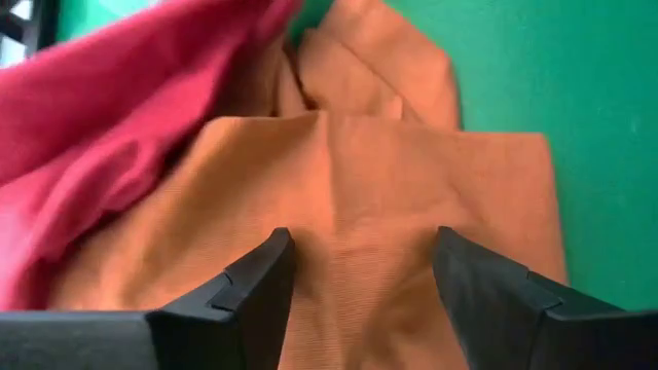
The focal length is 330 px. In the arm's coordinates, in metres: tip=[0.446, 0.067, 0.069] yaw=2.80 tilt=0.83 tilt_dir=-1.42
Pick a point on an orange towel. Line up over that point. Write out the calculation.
Orange towel: at (391, 195)
Spot straight below the gripper: (363, 247)
Gap right in the picture ≈ 0.008 m
Gap up in the picture ≈ 0.020 m
Picture right, in the arm's axes = (cos(yaw), sin(yaw)) = (cos(2.80), sin(2.80)) = (-0.942, 0.335)
Picture up, in the arm's axes = (-sin(yaw), cos(yaw)) = (-0.335, -0.942)
Move = gap right * picture right + gap up * picture up = 0.008 * (-0.942, 0.335) + 0.020 * (-0.335, -0.942) = (-0.014, -0.016) m
New position = tip + move = (0.446, 0.067) + (-0.014, -0.016) = (0.432, 0.051) m
Distance to move = sqrt((-0.014)^2 + (-0.016)^2) = 0.021 m
Already lined up (within 0.02 m)? 0.021 >= 0.02, so no
